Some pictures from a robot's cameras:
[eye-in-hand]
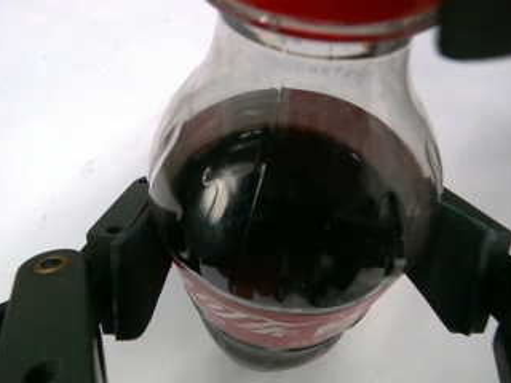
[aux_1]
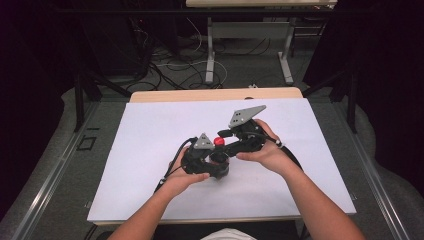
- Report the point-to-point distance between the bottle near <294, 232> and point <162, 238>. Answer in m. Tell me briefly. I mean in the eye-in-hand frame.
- roughly 0.037 m
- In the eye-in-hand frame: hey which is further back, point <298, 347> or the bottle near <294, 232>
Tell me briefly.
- Point <298, 347>, I'd say.
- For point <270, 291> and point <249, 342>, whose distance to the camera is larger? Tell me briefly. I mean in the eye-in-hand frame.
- Point <249, 342>.
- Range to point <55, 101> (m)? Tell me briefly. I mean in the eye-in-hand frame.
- Roughly 0.254 m.
